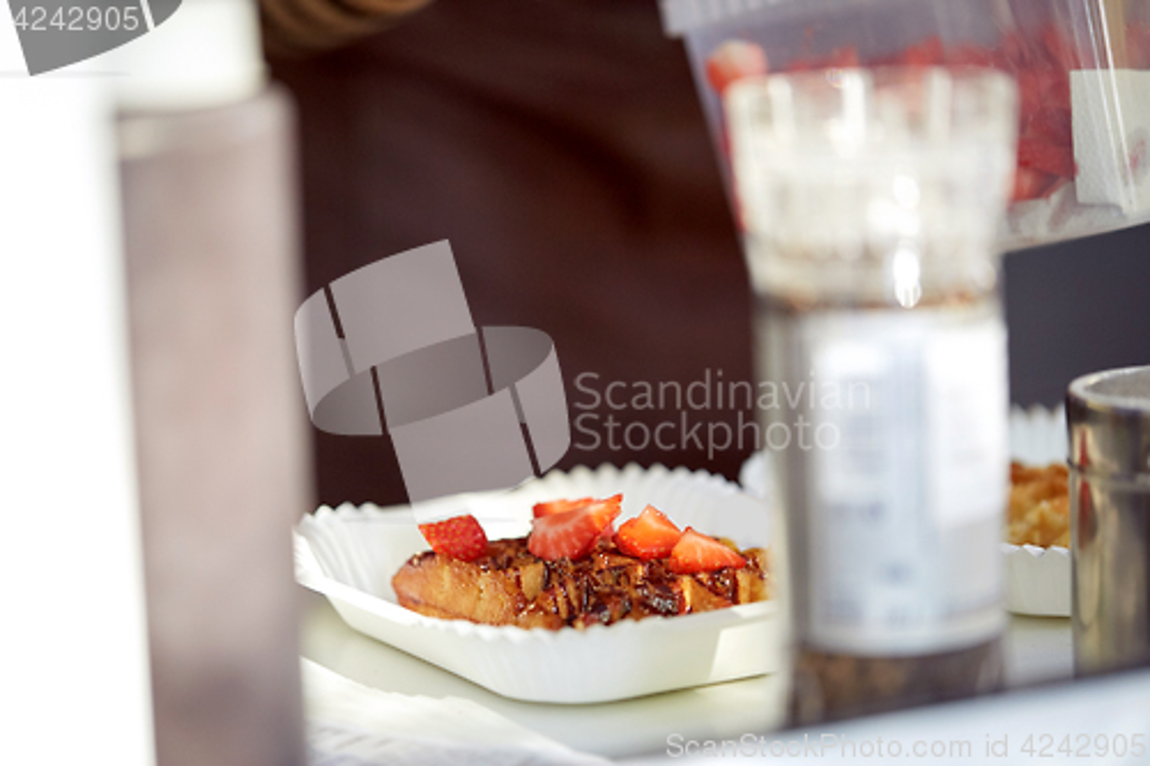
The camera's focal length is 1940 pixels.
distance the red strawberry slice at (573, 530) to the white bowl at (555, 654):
13 cm
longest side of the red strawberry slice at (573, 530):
4 cm
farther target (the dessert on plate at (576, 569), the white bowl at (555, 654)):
the dessert on plate
